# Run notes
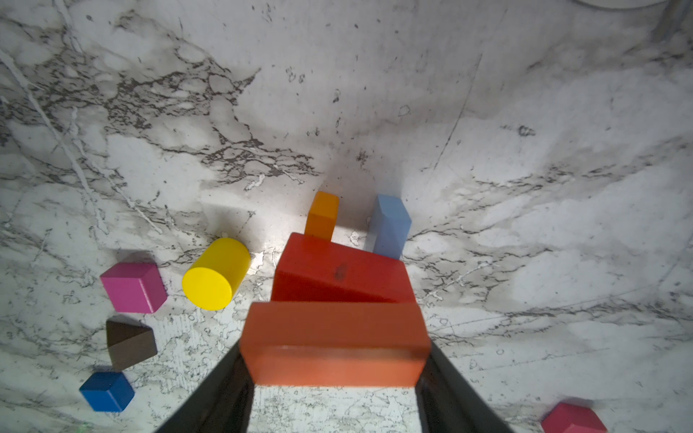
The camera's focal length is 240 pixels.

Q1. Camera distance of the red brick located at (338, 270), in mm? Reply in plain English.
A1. Seen from the camera, the red brick located at (338, 270) lies at a depth of 105 millimeters.

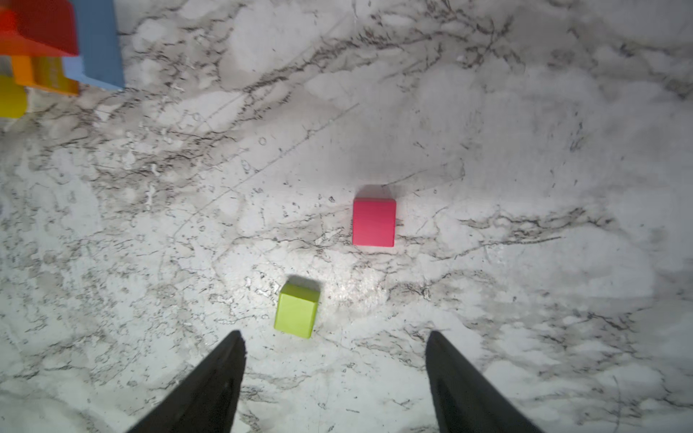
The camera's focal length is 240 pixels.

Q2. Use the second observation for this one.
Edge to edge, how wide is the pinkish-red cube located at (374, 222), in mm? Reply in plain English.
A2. The breadth of the pinkish-red cube located at (374, 222) is about 29 millimeters.

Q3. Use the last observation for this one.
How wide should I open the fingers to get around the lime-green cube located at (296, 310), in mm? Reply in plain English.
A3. The physical width of the lime-green cube located at (296, 310) comes out to 30 millimeters.

